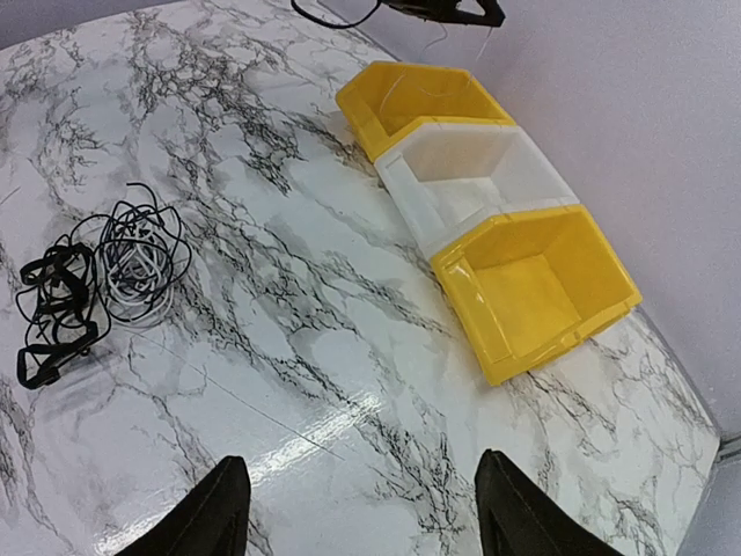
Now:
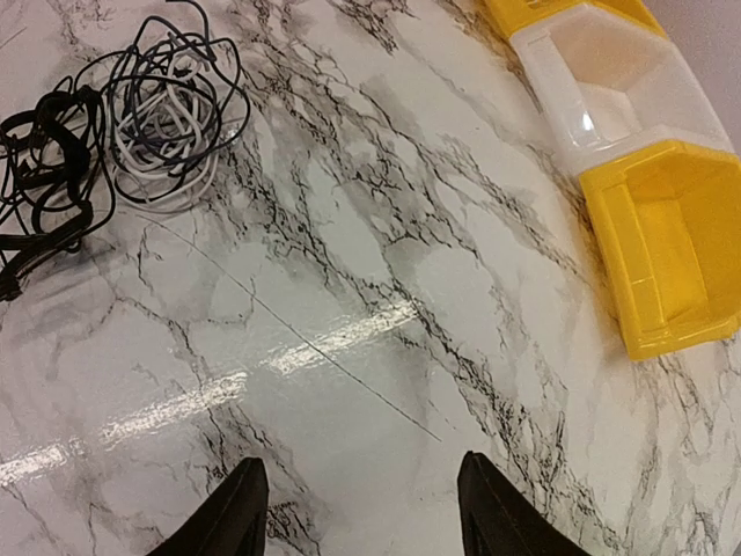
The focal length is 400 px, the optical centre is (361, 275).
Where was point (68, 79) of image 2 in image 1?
[65, 236]
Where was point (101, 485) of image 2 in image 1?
[113, 510]
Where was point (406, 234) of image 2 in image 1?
[303, 325]
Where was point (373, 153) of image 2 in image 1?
[276, 273]
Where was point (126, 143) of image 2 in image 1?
[114, 282]
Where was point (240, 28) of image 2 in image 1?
[178, 189]
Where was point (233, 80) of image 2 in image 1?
[177, 235]
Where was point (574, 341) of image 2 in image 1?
[445, 380]
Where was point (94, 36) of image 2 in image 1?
[74, 198]
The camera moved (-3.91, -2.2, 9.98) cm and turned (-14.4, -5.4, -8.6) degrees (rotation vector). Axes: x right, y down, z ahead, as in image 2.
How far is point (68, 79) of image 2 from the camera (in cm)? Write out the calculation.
In image 1: (65, 236)
Lens distortion: too large to triangulate
Depth by eye: about 18.5 cm
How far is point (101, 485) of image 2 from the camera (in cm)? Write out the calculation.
In image 1: (113, 510)
Lens distortion: too large to triangulate
Depth by eye: about 13.8 cm
